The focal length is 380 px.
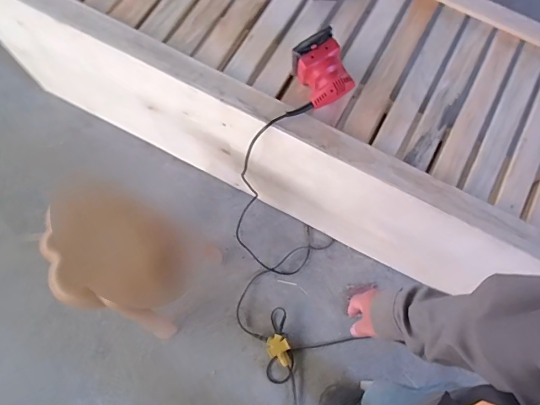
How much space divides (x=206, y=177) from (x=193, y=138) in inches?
11.35

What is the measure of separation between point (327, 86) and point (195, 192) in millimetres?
795

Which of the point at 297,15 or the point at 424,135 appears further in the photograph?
the point at 297,15

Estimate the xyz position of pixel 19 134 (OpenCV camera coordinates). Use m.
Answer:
(-0.950, -0.252, 1.578)

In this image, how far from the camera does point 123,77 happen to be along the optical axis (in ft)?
3.61

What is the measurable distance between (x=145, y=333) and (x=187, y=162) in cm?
62.7

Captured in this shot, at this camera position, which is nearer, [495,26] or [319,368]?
[495,26]

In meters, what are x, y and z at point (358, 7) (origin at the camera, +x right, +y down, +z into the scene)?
(0.239, -0.516, 1.065)

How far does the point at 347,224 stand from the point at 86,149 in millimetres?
1096

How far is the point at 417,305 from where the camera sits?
502 mm

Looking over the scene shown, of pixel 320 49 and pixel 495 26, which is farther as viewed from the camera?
pixel 495 26

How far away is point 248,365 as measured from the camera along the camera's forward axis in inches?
50.03

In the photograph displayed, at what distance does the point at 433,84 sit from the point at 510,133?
22.3cm

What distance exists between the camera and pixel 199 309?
1311mm

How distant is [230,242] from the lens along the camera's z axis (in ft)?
4.47

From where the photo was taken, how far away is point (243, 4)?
1044 mm

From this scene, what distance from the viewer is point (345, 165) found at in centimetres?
88.2

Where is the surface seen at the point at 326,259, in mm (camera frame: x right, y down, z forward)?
(204, 207, 1357)

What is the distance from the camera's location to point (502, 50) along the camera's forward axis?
98.1 centimetres

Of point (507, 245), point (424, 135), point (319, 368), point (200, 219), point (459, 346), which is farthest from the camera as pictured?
point (200, 219)

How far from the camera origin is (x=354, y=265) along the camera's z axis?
1346mm

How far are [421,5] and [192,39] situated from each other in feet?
1.96

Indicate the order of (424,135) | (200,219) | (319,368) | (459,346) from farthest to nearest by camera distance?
(200,219)
(319,368)
(424,135)
(459,346)
